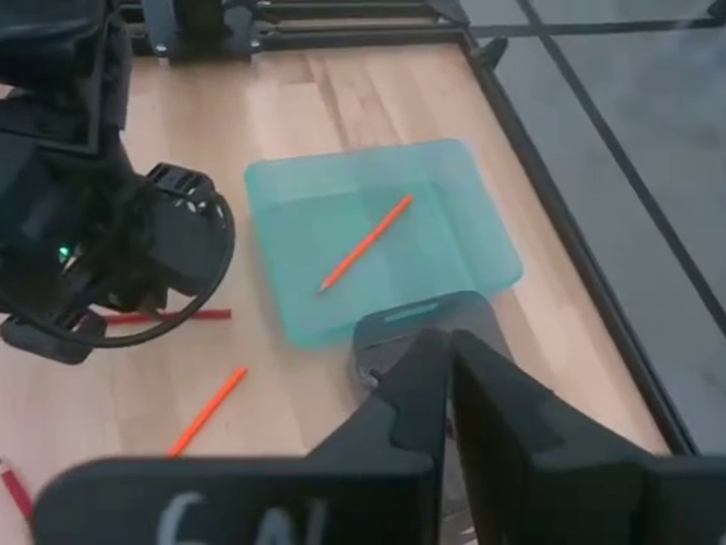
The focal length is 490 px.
| the point at x=325, y=96 z-depth | 639mm |
| the point at x=12, y=209 depth | 241mm |
| measured depth of the point at x=15, y=32 | 237mm |
| lens-to-point at x=64, y=55 distance | 245mm |
| the point at x=658, y=118 vs the point at x=276, y=283 nearer | the point at x=276, y=283 |
| lens-to-point at x=83, y=406 distance | 433mm |
| distance from the point at x=15, y=32 to the point at x=64, y=55 | 19mm |
